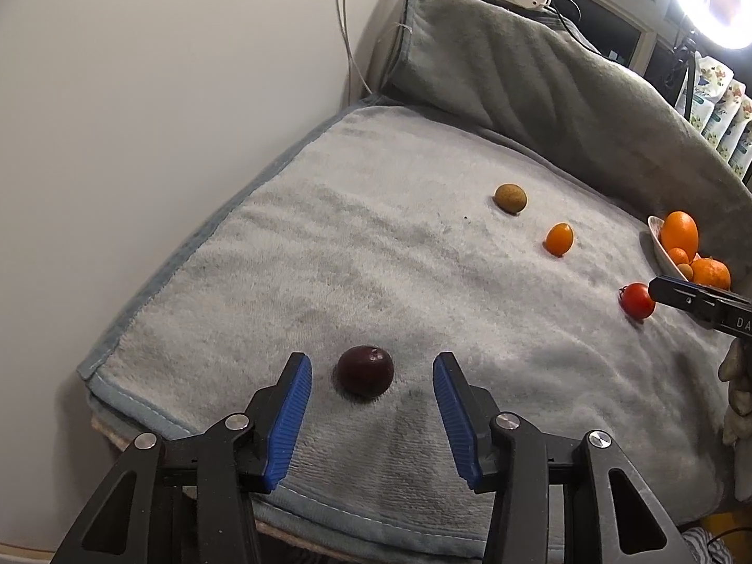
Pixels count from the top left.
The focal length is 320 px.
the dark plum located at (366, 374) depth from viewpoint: 12.4 cm
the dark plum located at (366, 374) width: 2.5 cm
